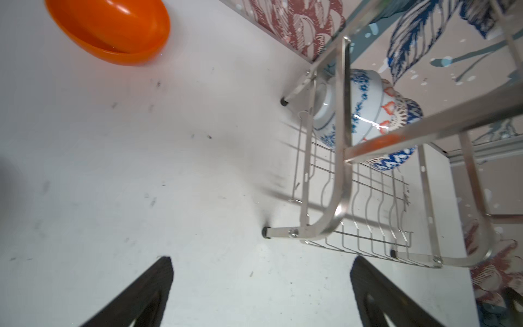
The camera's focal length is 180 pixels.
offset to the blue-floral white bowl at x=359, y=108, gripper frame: 12.5 cm to the right, then 3.9 cm up, then 16.6 cm forward
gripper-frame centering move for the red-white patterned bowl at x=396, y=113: 19.0 cm to the right, then 2.7 cm up
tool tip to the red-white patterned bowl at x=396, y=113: 26.8 cm
